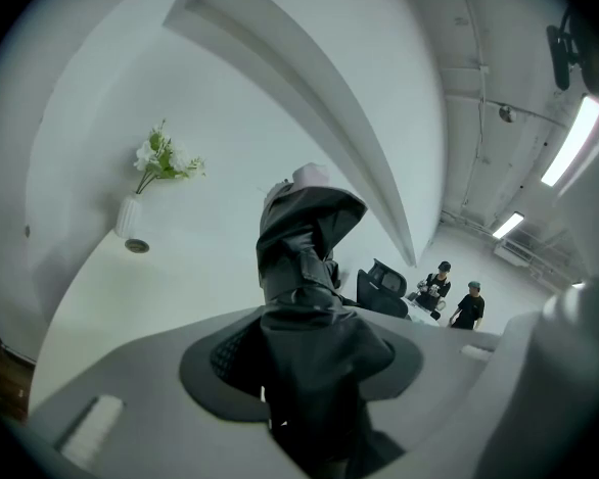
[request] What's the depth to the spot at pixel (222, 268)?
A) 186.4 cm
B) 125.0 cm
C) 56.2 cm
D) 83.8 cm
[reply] C
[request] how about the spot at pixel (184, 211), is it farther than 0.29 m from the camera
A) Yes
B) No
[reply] A
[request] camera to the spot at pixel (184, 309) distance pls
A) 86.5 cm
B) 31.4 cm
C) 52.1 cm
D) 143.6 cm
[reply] C
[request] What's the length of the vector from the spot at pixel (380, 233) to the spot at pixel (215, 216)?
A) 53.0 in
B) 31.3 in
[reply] A
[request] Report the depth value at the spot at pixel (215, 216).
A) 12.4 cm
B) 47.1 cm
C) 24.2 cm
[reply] B
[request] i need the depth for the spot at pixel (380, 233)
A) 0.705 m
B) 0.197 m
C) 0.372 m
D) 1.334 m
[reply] D
